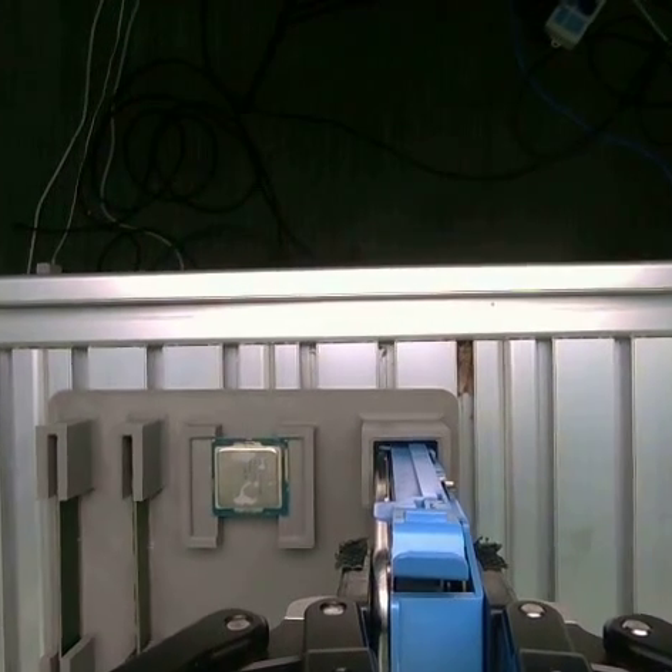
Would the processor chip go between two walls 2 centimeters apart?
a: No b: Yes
a: No
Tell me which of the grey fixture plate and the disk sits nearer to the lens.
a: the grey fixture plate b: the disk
b: the disk
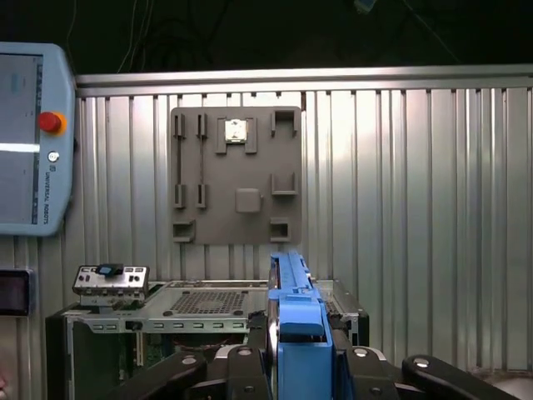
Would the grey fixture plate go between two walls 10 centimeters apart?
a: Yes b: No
b: No
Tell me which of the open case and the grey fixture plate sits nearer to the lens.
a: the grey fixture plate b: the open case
b: the open case
